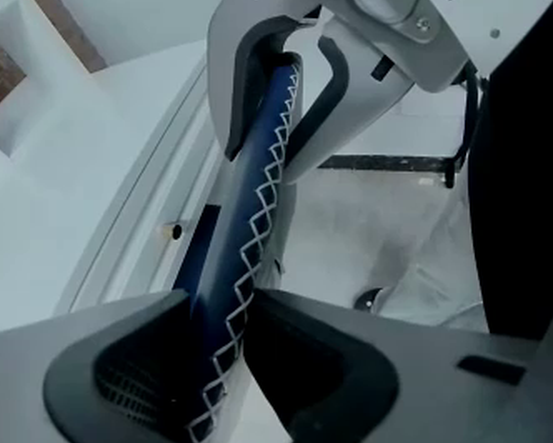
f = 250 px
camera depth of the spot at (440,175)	96.3 cm
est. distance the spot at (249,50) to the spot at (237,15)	1.9 cm
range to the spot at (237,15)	9.5 cm
